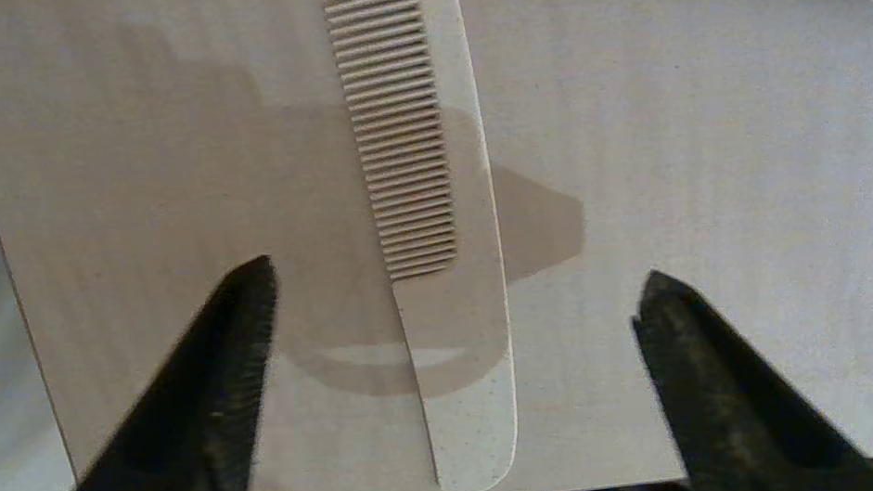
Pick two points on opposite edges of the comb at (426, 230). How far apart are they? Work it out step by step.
Real size ≈ 2.8 cm
Endpoints: (378, 241), (496, 216)
Size in pixels = √((496 - 378)² + (241 - 216)²) = 121 px
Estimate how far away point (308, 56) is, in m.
0.12
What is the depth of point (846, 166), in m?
0.14
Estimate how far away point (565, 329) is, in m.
0.15
